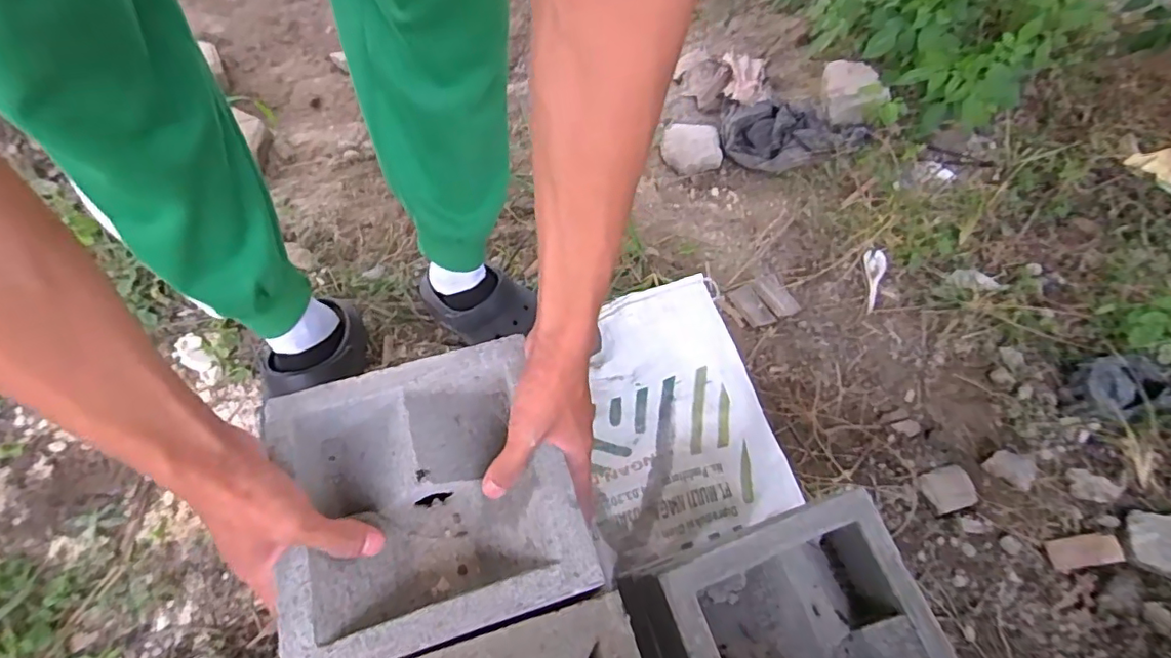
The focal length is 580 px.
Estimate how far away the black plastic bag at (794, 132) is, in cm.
101.1
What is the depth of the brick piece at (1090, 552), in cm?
69.1
